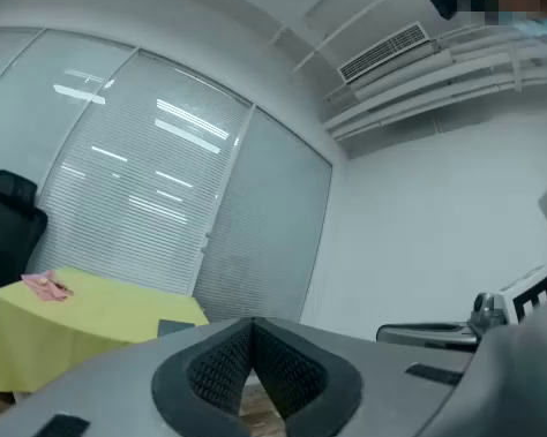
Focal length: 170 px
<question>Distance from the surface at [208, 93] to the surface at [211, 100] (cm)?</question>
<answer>about 6.8 centimeters</answer>
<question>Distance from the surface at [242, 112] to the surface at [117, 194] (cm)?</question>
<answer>about 110.6 centimeters</answer>
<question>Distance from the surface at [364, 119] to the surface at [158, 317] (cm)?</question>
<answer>about 226.1 centimeters</answer>
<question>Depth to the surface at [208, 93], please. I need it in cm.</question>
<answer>about 112.6 centimeters</answer>
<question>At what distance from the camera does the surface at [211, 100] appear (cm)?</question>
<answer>about 114.1 centimeters</answer>
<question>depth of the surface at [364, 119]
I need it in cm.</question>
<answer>about 161.8 centimeters</answer>
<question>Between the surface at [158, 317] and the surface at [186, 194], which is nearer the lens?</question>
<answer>the surface at [158, 317]</answer>
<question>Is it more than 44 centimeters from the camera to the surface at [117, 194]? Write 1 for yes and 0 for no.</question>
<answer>1</answer>
